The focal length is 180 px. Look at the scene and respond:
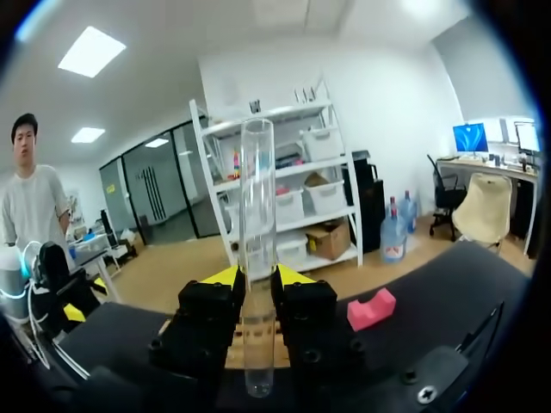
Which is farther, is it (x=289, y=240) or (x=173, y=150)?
(x=173, y=150)

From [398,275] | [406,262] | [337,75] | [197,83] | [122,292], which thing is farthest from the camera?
[197,83]

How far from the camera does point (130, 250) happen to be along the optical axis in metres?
2.855

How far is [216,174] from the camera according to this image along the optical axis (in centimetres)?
176.5

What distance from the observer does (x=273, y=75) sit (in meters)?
1.588

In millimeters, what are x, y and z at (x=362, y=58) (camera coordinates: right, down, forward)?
(1151, -1666, 1406)

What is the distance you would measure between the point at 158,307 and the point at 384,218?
2.483m

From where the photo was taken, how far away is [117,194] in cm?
343.0

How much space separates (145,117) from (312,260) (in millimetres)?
3669

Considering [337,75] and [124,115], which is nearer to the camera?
[337,75]

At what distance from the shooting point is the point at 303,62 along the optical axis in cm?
151.7

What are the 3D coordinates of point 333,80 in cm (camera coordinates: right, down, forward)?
(74.9, -129.5, 154.0)

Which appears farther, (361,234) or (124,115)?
(124,115)

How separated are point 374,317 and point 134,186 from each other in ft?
14.579

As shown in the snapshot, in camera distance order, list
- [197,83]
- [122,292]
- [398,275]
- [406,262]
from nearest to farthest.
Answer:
[398,275] → [406,262] → [122,292] → [197,83]

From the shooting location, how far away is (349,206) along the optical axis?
1.405m

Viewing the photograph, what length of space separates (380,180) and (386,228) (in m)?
0.467

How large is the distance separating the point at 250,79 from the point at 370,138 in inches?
56.72

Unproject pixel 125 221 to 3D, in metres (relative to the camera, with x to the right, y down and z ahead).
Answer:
(-3.422, 0.519, 3.523)

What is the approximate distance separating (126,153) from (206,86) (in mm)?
2983

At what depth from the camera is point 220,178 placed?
176.9 centimetres

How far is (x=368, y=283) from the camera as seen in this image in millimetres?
1182

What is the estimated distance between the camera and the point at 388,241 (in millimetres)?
1290
